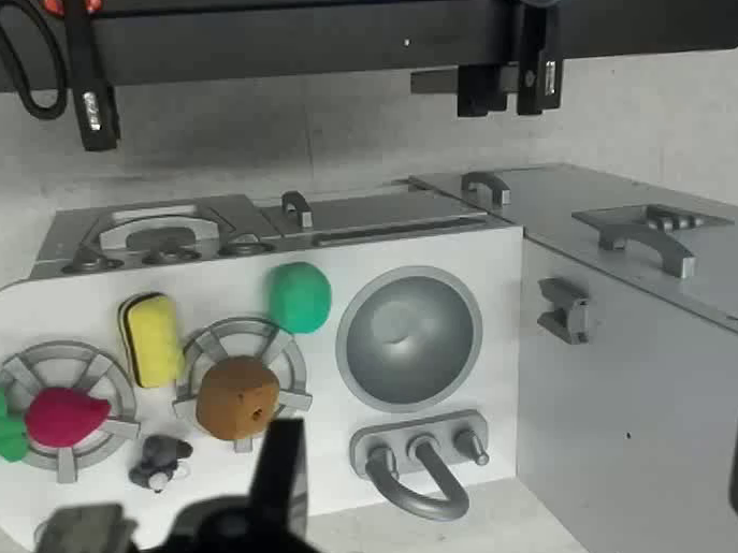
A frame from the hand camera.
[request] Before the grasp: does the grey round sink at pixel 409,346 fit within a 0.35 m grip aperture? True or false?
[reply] true
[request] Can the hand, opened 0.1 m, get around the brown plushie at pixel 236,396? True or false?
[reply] true
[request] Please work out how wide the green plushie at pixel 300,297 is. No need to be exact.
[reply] roughly 0.06 m
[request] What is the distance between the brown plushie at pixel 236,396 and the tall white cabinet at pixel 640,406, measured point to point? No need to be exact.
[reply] roughly 0.37 m
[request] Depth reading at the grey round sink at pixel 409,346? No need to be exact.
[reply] roughly 0.86 m
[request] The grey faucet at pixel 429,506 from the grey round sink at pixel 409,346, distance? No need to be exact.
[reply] roughly 0.18 m
